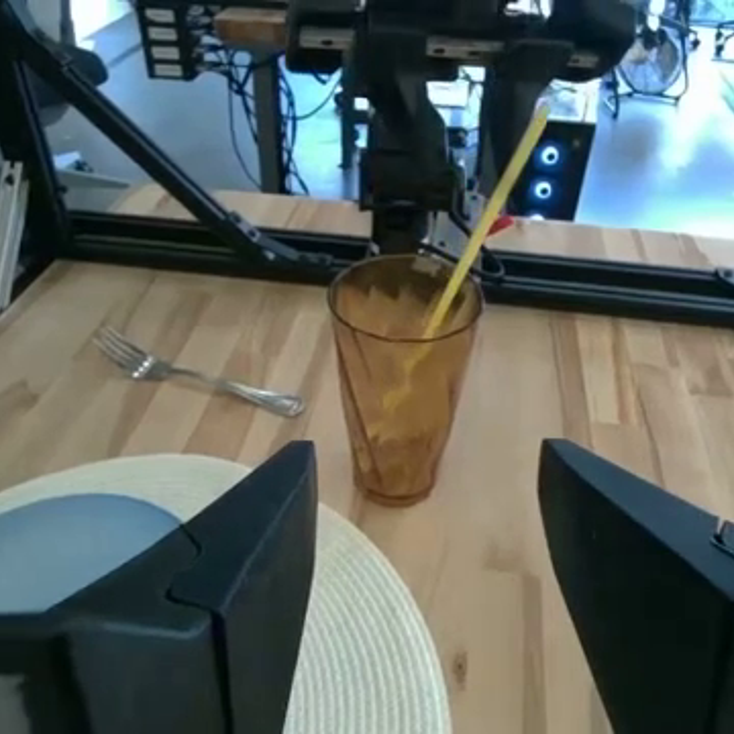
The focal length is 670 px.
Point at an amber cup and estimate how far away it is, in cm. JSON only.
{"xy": [398, 368], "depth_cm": 37.0}
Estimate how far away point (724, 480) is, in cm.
48.5
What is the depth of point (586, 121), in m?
2.06
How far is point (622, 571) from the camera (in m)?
0.08
